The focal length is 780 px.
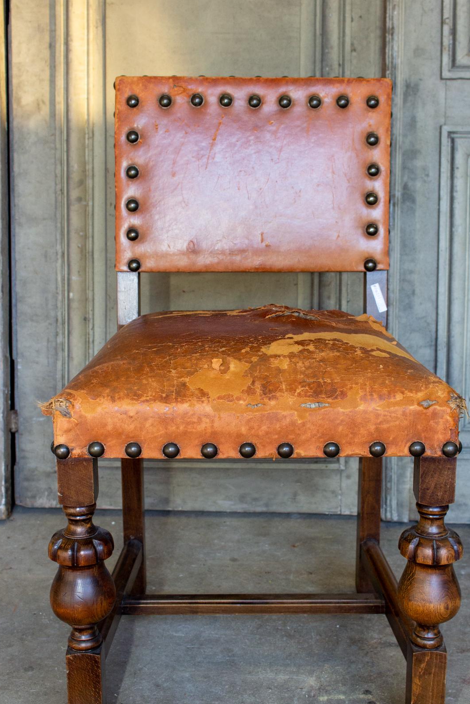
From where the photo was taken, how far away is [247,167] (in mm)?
1416

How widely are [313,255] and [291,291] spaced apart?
19.3 inches

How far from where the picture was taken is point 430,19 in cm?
181

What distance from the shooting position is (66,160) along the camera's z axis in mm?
1903

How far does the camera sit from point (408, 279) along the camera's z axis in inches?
74.3

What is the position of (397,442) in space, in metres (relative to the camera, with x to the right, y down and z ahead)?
(0.21, 0.12, 1.00)

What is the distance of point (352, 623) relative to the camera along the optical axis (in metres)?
1.42

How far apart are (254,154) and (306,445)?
631 mm

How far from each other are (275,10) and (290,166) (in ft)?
2.05

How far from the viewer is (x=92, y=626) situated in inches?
41.8

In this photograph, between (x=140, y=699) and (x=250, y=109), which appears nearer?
(x=140, y=699)

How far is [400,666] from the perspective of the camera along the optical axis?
1.27 meters

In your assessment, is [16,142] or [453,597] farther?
[16,142]

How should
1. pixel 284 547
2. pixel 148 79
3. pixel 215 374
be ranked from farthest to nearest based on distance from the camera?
pixel 284 547 → pixel 148 79 → pixel 215 374

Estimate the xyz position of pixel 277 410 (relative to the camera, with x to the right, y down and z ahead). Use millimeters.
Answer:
(54, 74, 992)

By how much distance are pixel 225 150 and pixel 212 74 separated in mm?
535

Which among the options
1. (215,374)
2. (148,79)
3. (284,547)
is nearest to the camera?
(215,374)

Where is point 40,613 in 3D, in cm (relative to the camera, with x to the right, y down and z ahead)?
(-36, 49, 147)

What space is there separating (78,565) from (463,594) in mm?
862

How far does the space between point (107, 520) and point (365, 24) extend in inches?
53.1

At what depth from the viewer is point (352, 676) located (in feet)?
4.09

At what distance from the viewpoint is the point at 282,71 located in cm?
185

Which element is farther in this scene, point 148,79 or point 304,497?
point 304,497
